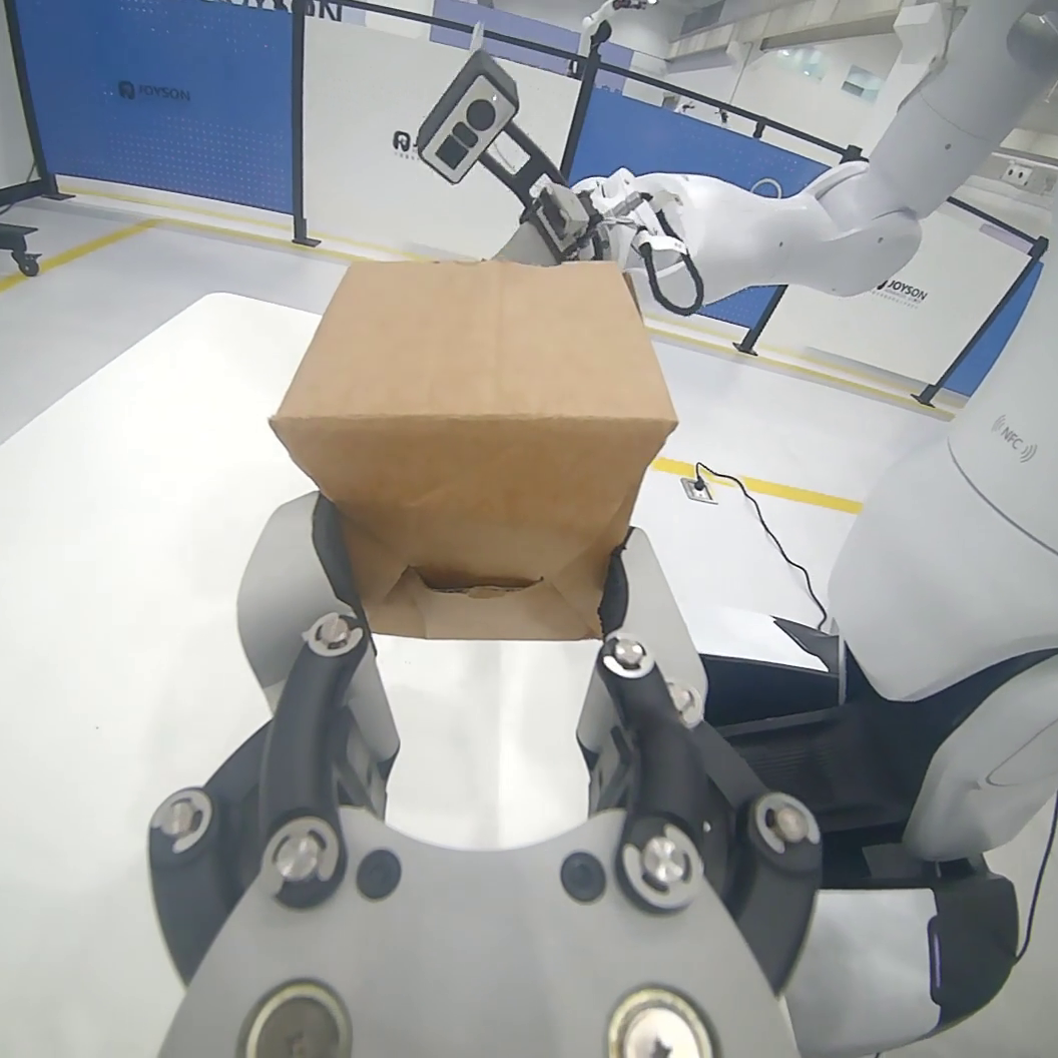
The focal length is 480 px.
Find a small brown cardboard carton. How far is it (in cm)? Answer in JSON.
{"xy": [484, 417], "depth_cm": 8.6}
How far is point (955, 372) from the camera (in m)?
3.152
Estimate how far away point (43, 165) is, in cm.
255.5
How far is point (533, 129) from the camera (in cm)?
240.5
